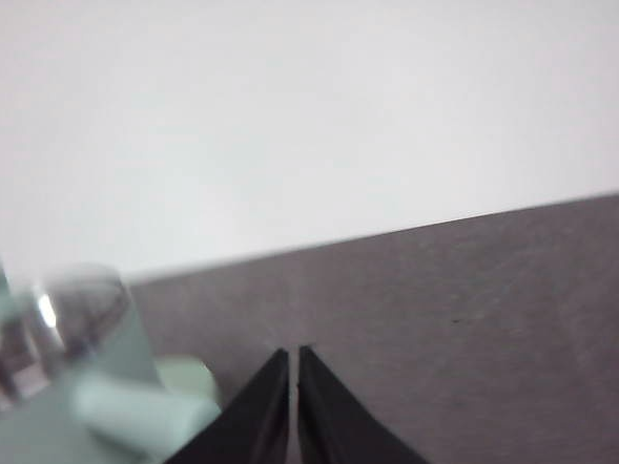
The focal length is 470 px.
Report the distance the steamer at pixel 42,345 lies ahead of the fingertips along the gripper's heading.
approx. 157 mm
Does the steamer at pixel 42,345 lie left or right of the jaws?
left
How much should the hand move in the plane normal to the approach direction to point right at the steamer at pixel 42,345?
159 mm left / 95 mm down
